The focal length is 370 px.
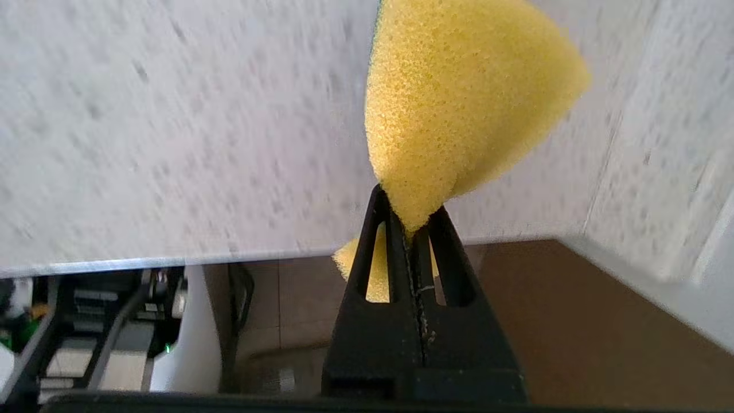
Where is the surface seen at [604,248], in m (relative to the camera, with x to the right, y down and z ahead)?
(0.107, 0.019, 0.168)

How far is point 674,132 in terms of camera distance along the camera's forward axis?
0.475 ft

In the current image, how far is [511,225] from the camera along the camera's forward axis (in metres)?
0.162

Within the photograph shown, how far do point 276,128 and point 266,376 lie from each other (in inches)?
45.25

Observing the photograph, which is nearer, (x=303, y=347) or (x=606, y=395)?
(x=606, y=395)

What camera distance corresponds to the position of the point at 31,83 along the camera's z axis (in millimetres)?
102

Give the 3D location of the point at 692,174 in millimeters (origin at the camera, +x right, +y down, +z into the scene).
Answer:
(126, -13, 143)

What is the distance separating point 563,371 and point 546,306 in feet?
0.543

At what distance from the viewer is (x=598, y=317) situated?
33.06 inches

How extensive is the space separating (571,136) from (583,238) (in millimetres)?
54

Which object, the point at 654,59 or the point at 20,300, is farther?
the point at 20,300

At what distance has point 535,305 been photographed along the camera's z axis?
1.026 meters

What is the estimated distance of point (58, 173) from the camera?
0.366 feet

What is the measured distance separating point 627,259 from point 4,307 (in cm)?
97.8

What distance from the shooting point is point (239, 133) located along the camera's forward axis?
0.404 feet

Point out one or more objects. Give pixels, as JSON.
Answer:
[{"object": "sponge", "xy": [459, 109]}]

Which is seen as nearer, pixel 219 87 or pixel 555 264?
pixel 219 87

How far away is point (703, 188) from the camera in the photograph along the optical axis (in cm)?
14.1
